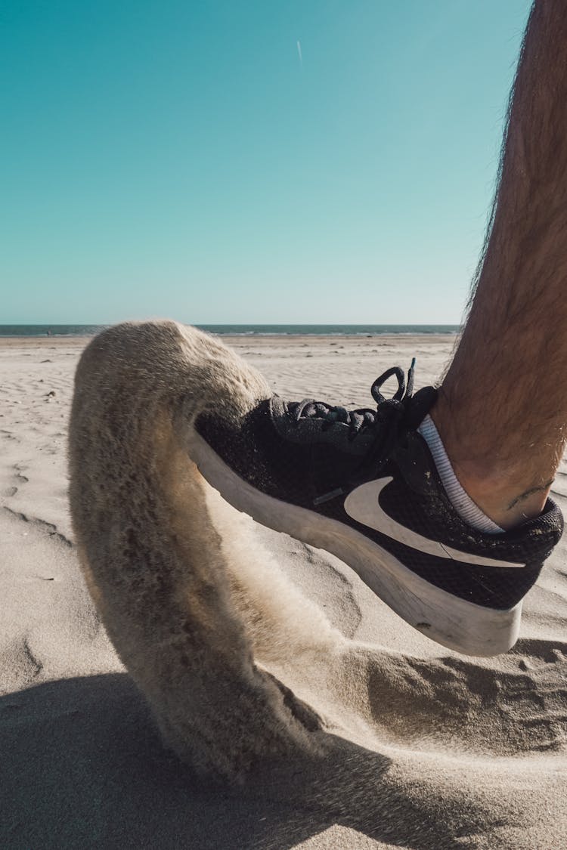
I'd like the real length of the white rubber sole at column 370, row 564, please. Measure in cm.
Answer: About 28 cm.
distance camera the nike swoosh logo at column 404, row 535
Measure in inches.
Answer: About 19 in.
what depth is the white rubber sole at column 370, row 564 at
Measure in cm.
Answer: About 50 cm.
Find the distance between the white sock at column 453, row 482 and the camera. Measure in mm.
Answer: About 458 mm.
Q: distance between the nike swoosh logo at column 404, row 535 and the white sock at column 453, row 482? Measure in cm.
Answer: About 5 cm.
